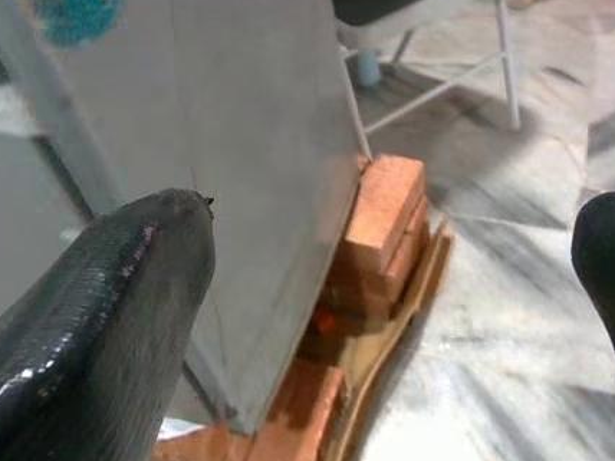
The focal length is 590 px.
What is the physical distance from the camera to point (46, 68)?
339 millimetres

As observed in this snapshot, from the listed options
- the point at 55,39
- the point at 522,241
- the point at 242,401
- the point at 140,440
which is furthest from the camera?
the point at 522,241

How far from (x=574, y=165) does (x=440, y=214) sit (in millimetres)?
305

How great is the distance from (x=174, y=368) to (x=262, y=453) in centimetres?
74.5

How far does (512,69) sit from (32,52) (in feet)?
3.362

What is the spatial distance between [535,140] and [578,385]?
558mm

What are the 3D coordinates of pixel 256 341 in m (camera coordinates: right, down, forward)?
(-0.052, 0.114, 0.625)

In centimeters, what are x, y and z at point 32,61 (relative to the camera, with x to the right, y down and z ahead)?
(-15.1, -9.4, 33.1)

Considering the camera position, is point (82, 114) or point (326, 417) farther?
point (326, 417)

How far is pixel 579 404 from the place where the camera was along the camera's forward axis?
0.824 m

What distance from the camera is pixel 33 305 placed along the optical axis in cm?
6.7

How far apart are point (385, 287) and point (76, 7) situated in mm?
634

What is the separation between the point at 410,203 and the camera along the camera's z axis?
0.911m

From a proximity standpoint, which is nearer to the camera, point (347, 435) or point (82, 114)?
point (82, 114)

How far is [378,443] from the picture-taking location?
0.838 m

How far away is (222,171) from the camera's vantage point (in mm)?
518

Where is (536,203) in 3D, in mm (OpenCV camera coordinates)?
(436, -51, 1079)

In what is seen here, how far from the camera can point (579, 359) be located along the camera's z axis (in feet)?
2.841

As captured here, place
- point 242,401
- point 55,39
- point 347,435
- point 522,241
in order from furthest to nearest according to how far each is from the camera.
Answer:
point 522,241 > point 347,435 > point 242,401 > point 55,39

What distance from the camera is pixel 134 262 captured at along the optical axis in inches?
2.89

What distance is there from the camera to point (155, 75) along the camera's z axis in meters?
0.421

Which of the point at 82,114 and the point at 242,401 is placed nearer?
the point at 82,114

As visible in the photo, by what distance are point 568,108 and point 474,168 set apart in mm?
299
